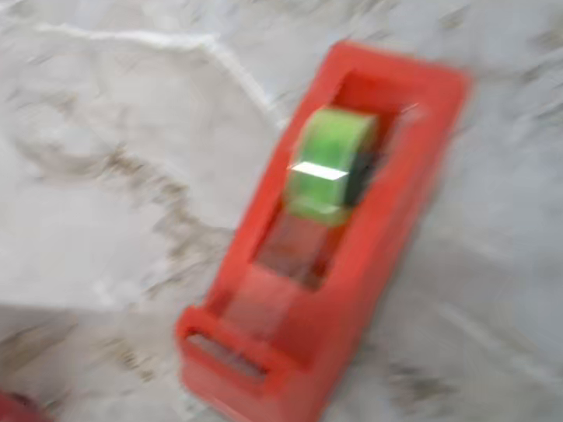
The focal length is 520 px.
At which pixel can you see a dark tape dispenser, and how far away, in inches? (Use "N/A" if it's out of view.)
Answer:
N/A
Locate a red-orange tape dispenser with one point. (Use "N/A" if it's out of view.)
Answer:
x=314, y=239
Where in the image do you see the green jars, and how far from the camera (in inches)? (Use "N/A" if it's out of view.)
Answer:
N/A
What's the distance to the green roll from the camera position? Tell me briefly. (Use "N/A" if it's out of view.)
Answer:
Depth: 8.0in.
